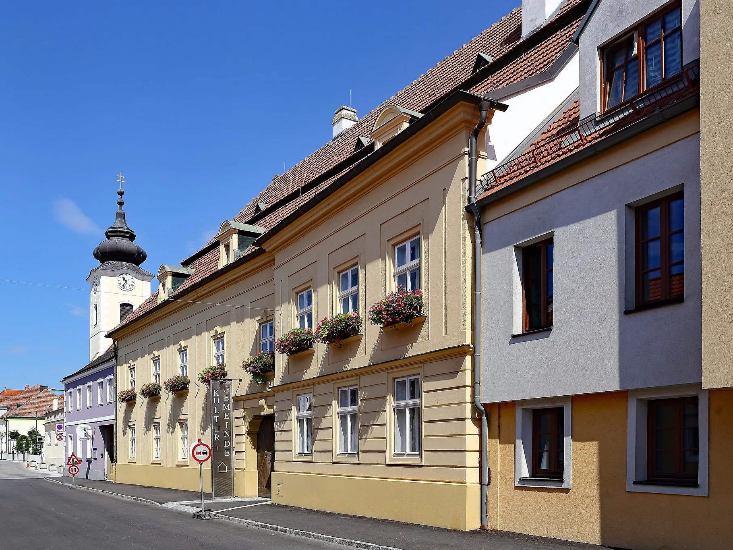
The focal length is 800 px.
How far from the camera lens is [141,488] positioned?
105 ft

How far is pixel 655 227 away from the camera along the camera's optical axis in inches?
434

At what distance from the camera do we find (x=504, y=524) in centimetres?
1318

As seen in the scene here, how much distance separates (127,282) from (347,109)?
34167 mm

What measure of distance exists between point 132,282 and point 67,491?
1118 inches

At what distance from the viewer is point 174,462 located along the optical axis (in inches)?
1206

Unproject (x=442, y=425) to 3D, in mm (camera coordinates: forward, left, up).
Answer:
(14576, -1380, -2732)

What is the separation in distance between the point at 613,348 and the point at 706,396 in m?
1.62

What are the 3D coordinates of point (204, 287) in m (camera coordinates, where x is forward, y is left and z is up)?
(29.14, 5.89, -0.47)

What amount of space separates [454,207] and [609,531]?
6329 millimetres

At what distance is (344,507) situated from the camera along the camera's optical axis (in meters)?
17.7

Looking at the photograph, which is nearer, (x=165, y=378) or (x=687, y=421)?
(x=687, y=421)

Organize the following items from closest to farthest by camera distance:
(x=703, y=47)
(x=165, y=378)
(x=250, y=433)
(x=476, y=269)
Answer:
(x=703, y=47)
(x=476, y=269)
(x=250, y=433)
(x=165, y=378)

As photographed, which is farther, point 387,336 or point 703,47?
point 387,336

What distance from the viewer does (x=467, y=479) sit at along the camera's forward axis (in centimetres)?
1369

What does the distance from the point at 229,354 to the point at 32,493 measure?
11.3 metres

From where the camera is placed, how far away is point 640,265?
11172 millimetres

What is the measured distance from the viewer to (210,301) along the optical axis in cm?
2895

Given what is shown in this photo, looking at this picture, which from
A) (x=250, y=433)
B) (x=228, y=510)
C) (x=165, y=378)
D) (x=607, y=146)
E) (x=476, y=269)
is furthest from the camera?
(x=165, y=378)

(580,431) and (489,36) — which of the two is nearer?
(580,431)

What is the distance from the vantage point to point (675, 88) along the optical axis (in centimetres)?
1086

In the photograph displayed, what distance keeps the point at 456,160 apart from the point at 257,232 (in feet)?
44.6

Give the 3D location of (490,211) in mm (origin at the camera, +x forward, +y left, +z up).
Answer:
(14207, -2202, 1129)
